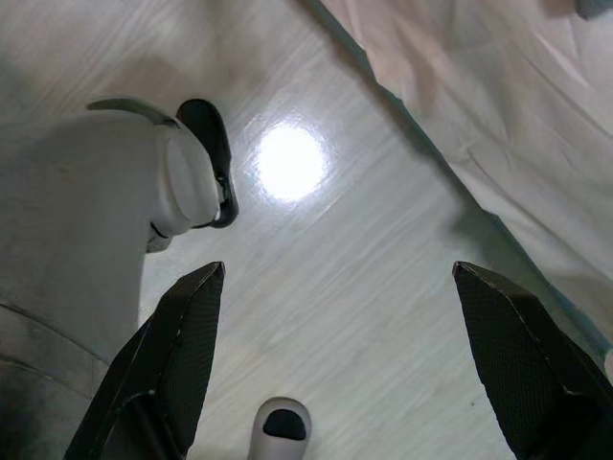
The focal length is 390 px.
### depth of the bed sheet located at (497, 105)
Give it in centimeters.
27.9 centimeters

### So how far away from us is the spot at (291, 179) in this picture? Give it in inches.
24.1 inches

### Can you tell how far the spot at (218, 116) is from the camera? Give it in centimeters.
56.9 centimeters

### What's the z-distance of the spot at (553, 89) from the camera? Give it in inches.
9.0 inches

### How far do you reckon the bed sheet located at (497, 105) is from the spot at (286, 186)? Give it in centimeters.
37.7 centimeters

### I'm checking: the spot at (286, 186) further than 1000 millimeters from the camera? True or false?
false

